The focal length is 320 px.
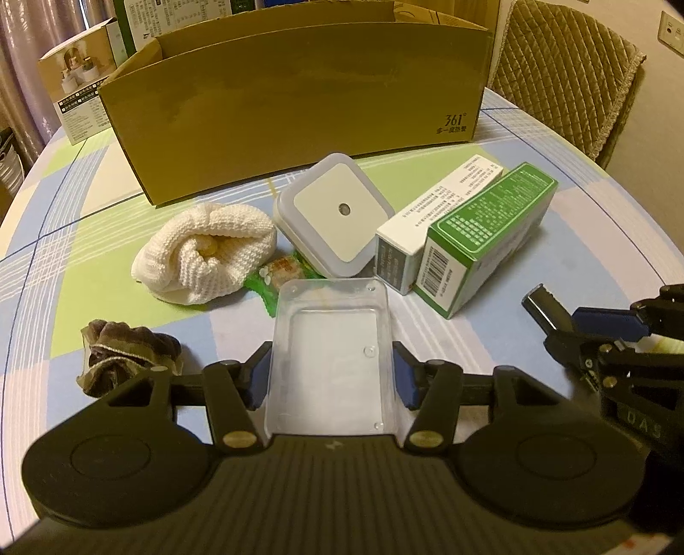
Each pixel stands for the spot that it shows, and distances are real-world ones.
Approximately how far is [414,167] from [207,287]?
20.7cm

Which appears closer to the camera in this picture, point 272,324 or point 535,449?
point 535,449

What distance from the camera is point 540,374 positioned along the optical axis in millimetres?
154

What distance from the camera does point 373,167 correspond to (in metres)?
0.277

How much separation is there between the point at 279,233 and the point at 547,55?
87.5 centimetres

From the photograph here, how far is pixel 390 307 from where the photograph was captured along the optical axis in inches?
7.43

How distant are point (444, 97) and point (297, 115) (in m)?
0.137

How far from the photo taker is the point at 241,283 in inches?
7.58

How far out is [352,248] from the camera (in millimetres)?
185

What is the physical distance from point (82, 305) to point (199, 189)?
0.475 feet

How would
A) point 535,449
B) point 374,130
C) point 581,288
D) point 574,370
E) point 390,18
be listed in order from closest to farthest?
point 535,449
point 574,370
point 581,288
point 374,130
point 390,18

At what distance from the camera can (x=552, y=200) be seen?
24.7 cm

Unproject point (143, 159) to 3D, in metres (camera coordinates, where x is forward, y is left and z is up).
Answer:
(0.216, 0.158, 0.093)

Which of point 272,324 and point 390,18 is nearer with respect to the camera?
point 272,324

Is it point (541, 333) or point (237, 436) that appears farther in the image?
point (541, 333)

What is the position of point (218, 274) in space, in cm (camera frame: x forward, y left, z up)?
(17.6, 6.8, -0.1)

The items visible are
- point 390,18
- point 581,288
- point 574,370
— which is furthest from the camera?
point 390,18

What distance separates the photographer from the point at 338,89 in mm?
223

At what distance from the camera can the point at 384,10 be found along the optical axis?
1.066 ft

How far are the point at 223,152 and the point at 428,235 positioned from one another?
18.1cm

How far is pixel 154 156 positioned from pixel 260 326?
0.167m

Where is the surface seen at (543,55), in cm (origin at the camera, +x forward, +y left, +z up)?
(56.8, -55.3, 58.2)

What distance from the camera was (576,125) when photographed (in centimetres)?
57.4
